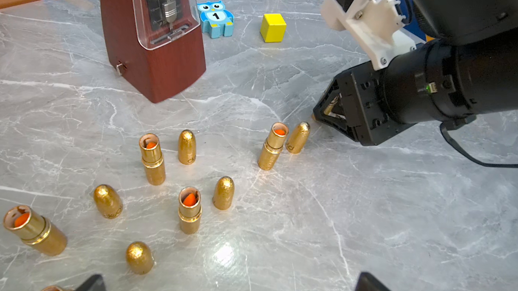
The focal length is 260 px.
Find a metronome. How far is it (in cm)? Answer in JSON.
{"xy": [150, 20], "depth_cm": 25.7}
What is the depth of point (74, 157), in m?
0.26
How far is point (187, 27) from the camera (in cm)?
29.0
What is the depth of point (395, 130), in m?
0.23
